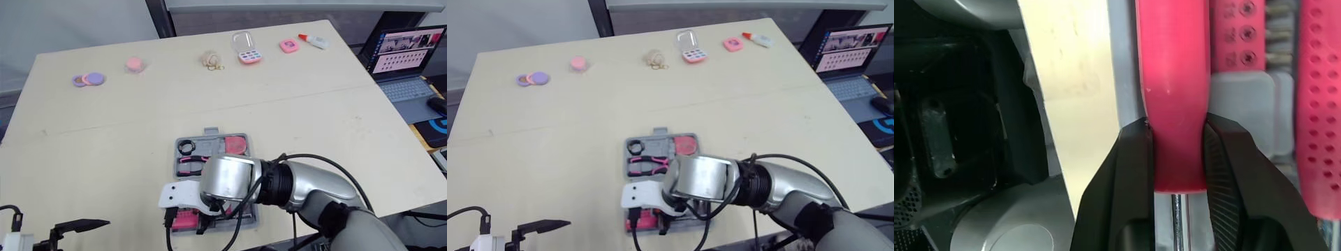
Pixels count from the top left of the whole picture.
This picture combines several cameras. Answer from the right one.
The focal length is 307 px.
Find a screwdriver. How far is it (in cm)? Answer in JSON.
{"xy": [1172, 40], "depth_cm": 8.0}
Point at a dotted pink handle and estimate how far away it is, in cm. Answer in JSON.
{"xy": [1334, 64], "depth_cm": 9.4}
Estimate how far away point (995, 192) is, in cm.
24.7
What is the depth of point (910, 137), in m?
0.185
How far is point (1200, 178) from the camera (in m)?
0.090
